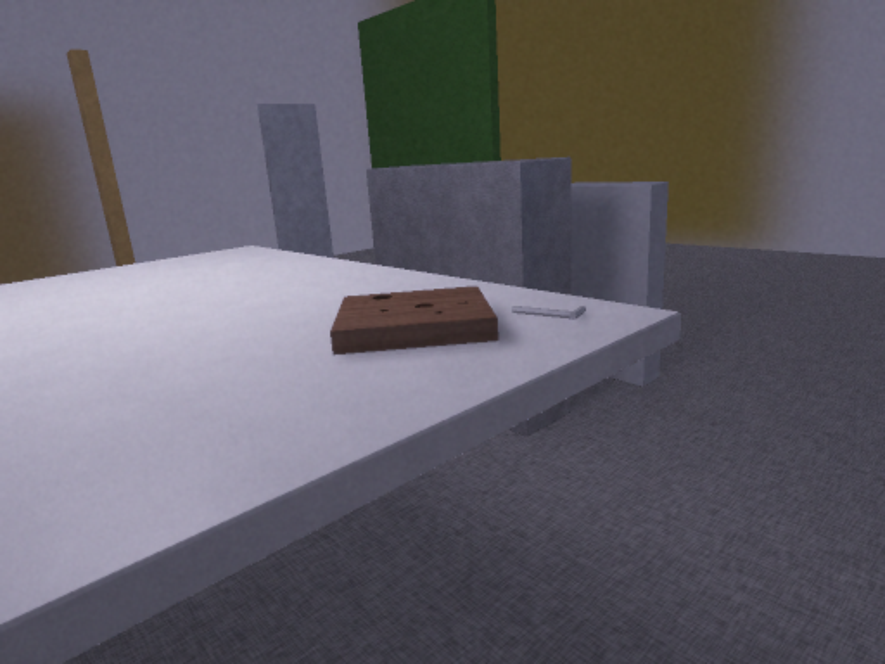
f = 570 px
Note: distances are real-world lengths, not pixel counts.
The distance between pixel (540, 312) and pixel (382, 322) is 0.17 metres.
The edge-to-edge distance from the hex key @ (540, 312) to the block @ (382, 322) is 0.03 metres.
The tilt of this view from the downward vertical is 73 degrees.
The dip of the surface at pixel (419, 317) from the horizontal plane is 2 degrees.
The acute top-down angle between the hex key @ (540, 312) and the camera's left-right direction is 33 degrees.
